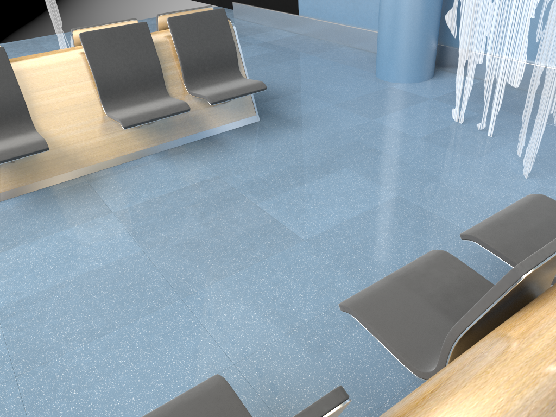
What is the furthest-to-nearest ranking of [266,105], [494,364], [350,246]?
[266,105] → [350,246] → [494,364]

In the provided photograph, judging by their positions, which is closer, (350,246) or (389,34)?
(350,246)

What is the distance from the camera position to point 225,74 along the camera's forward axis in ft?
12.8

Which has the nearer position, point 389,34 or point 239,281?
point 239,281

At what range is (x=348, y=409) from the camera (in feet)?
5.72

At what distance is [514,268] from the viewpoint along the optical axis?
3.30 ft

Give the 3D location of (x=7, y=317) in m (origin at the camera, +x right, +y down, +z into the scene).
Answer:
(-1.26, 0.51, 2.24)

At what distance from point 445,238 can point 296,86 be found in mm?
2771

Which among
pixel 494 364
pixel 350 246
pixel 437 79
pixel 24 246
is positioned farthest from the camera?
pixel 437 79

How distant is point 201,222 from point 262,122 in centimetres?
153

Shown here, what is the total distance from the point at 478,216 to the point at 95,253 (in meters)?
2.15

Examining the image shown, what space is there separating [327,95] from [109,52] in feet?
6.72

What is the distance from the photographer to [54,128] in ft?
10.9

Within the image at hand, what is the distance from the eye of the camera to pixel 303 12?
663 centimetres

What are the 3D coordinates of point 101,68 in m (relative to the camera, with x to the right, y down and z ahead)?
(-1.23, -0.98, 3.37)

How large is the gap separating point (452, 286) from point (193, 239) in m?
1.49

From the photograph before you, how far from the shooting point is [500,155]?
3.36 metres

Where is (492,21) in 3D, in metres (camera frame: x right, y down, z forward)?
(1.48, -1.29, 3.32)

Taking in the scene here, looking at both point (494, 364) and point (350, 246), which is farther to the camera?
point (350, 246)

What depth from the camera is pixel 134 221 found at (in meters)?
2.89

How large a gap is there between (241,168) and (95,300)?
56.9 inches

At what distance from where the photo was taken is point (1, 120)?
3104mm

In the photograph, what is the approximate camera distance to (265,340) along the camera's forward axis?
80.3 inches
